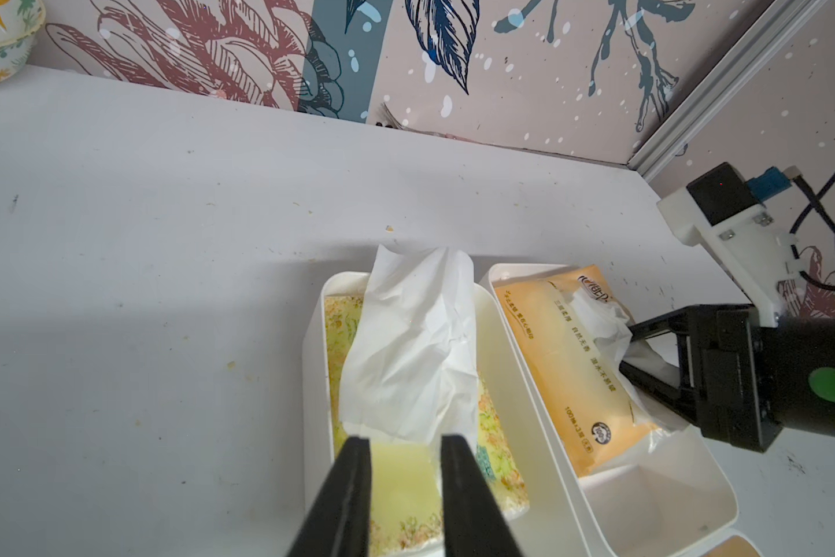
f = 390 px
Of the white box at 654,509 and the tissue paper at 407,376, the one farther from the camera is the white box.
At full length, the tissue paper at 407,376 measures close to 11 centimeters.
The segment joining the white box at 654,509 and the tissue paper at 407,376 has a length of 24 centimeters.
